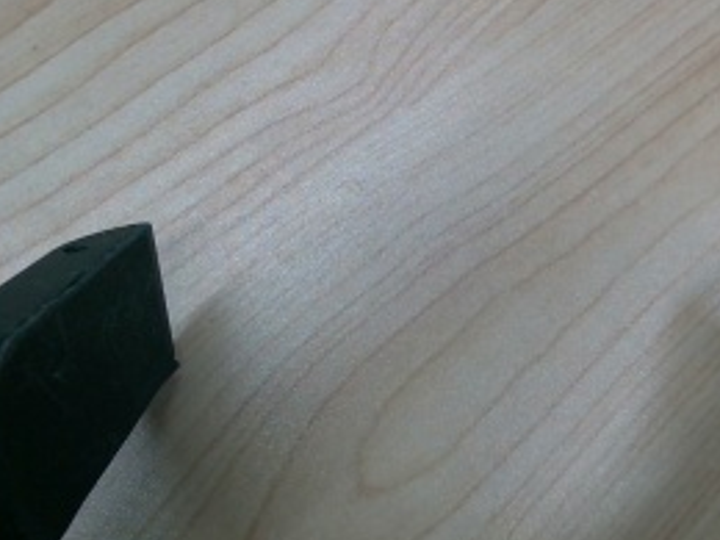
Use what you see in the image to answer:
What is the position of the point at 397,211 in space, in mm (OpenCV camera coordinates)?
(7, -10, 105)

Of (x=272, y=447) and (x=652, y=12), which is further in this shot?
(x=652, y=12)

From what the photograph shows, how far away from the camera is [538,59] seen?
0.115 meters

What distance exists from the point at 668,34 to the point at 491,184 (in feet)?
0.167

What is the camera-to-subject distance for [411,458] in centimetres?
9.0

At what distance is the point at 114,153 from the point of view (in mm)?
114

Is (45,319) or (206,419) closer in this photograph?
(45,319)

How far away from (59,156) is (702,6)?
12.9 centimetres

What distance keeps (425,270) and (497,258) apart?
0.012 m

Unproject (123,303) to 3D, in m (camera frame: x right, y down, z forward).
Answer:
(-0.028, 0.004, 0.075)

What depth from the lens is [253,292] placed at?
0.334 ft

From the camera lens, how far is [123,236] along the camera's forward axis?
7.8 cm

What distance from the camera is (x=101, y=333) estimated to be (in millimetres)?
70

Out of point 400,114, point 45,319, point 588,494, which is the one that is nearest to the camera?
point 45,319

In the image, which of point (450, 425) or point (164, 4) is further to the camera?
point (164, 4)

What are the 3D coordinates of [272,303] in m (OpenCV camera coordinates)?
(-0.014, 0.005, 0.101)

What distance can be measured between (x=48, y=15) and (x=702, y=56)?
13.1 centimetres

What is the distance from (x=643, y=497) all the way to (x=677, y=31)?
0.295 ft

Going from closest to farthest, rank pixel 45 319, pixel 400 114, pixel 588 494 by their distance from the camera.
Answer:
1. pixel 45 319
2. pixel 588 494
3. pixel 400 114

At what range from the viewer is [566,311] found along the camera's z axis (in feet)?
0.314

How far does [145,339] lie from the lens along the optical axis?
3.15 inches

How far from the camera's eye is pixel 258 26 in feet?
0.404

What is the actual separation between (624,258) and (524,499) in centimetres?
4.3
